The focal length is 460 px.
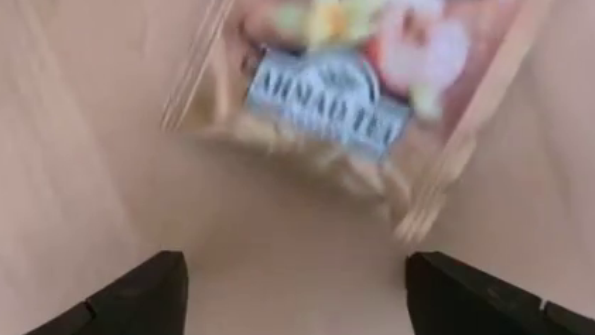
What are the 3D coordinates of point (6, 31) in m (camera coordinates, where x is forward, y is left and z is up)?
(0.095, 0.064, 0.030)

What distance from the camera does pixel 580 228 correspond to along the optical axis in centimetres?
10.9

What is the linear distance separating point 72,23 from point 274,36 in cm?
4.4

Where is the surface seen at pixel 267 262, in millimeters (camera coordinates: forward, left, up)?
(107, 7, -22)

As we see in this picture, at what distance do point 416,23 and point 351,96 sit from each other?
1.9 cm

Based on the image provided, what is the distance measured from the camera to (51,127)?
3.90 inches

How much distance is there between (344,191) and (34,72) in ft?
0.24

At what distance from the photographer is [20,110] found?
0.10 m

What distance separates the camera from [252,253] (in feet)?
0.35

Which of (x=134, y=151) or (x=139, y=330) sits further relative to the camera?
(x=134, y=151)

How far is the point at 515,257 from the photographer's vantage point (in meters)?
0.11

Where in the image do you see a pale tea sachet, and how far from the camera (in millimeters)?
(370, 45), 96 millimeters

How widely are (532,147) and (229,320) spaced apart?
0.259 feet

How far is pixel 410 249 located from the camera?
10.7cm

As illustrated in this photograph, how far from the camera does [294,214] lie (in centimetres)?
10.5

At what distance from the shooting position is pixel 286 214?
10.5cm

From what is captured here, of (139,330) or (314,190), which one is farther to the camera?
(314,190)
